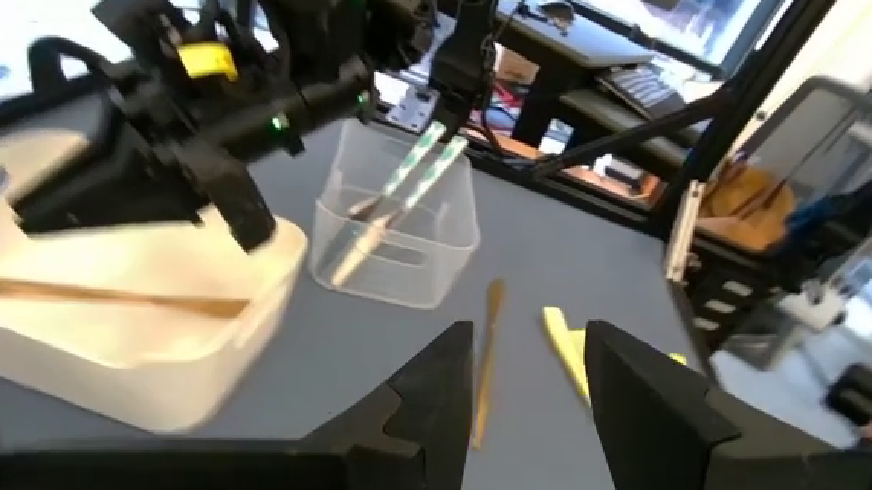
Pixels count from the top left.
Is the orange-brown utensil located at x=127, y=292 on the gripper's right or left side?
Left.
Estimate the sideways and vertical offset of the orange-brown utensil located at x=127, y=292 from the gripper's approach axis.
Left by 26 cm, down by 9 cm.
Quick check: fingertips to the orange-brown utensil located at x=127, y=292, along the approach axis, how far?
About 22 cm.
